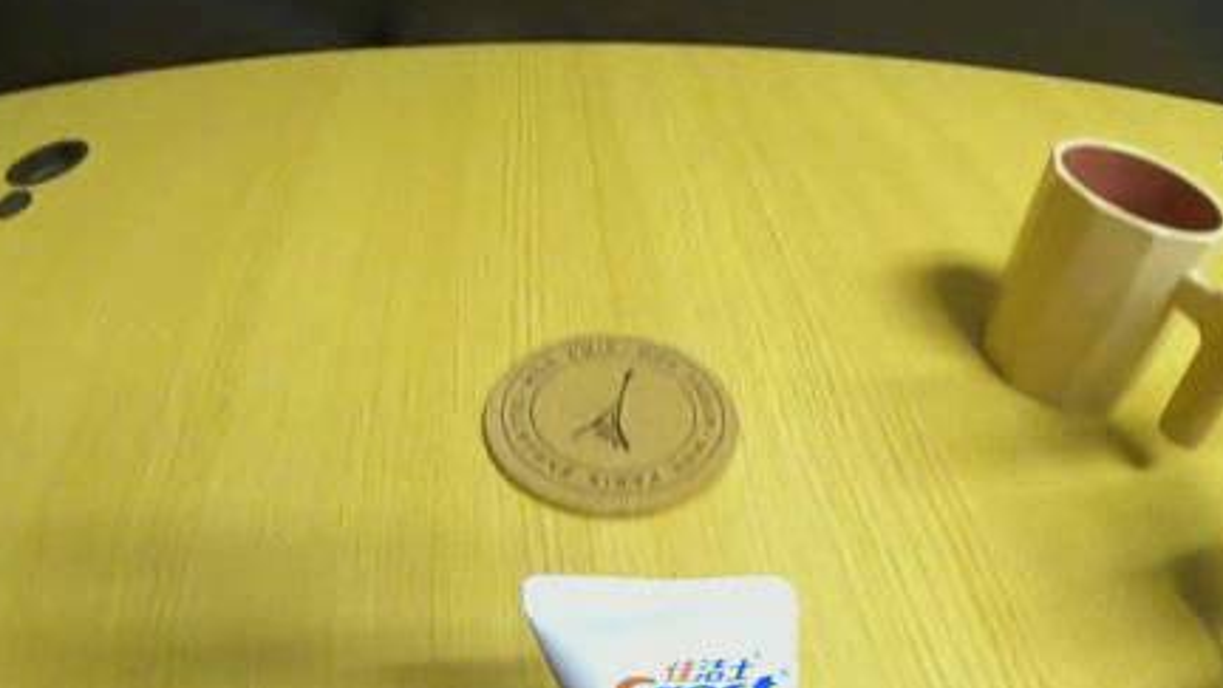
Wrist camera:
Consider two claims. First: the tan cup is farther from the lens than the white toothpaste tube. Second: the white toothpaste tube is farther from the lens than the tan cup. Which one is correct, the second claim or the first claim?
The first claim.
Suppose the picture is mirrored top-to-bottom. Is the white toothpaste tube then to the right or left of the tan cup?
Left.
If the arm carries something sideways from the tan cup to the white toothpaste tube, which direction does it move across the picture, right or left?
Left.
